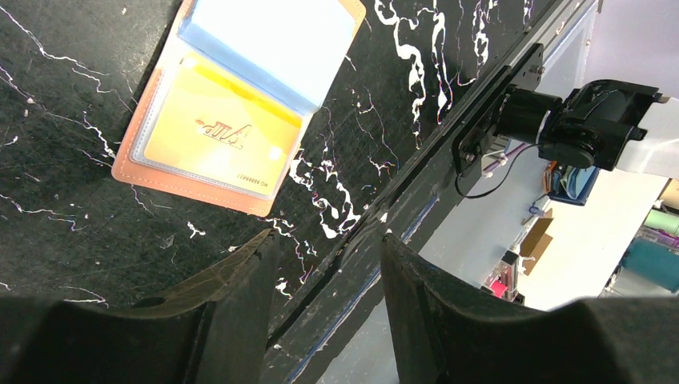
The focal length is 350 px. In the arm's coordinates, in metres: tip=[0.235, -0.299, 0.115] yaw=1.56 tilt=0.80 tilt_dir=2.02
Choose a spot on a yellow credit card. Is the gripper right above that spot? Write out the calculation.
Yellow credit card: at (225, 134)
Where the gripper would land: (229, 168)
Offset right in the picture ≈ 0.002 m
Offset up in the picture ≈ 0.021 m
Picture right, in the arm's axes = (cos(yaw), sin(yaw)) = (cos(1.56), sin(1.56)) = (0.011, 1.000)
Picture up, in the arm's axes = (-sin(yaw), cos(yaw)) = (-1.000, 0.011)
Move = offset right × picture right + offset up × picture up = 0.002 × (0.011, 1.000) + 0.021 × (-1.000, 0.011) = (-0.021, 0.002) m
Target = tip + move = (0.235, -0.299) + (-0.021, 0.002) = (0.214, -0.297) m
Length of the move = √((-0.021)² + 0.002²) = 0.021 m
Lined up (within 0.02 m)? 0.021 ≥ 0.02, so no
